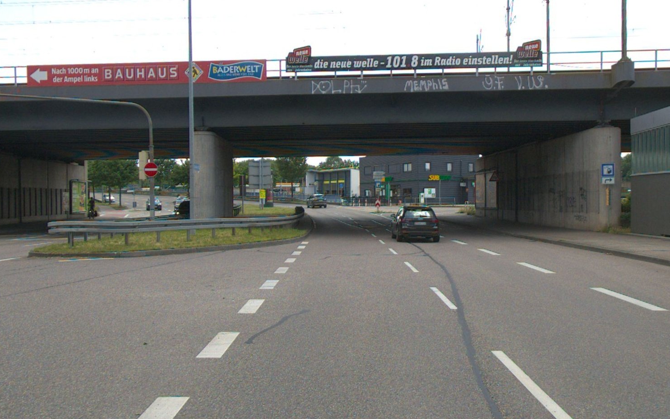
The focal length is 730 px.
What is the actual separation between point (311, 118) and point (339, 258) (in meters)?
16.8

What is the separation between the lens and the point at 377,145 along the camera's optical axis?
4989 cm

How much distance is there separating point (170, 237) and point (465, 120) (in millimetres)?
16075

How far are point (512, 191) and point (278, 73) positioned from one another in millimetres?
21264

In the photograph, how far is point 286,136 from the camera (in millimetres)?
42939

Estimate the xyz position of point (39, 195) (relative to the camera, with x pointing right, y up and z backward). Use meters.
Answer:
(-22.46, 1.00, -56.15)

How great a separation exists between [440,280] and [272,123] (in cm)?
2329

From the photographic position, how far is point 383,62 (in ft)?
112

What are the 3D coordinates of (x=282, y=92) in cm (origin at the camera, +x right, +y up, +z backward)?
(-249, 530, -3486)

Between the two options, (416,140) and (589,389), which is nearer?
(589,389)

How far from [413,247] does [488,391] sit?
2086cm

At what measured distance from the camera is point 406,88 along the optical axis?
3414cm

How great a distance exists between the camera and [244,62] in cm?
3517

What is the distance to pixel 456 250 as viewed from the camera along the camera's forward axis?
2524 cm

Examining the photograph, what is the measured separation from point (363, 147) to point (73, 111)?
20.0 m

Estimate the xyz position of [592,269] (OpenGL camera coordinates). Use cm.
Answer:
(629, -140, -1763)

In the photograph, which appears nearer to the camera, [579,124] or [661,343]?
[661,343]

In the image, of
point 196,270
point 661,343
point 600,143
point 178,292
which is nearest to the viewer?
point 661,343

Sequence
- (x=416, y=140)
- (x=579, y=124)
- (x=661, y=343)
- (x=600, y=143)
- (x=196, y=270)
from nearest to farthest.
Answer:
(x=661, y=343) < (x=196, y=270) < (x=600, y=143) < (x=579, y=124) < (x=416, y=140)

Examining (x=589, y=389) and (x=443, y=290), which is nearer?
(x=589, y=389)

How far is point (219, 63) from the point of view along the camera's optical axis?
35.3 m

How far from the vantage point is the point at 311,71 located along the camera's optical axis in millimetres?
34633

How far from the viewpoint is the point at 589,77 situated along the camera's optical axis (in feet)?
108
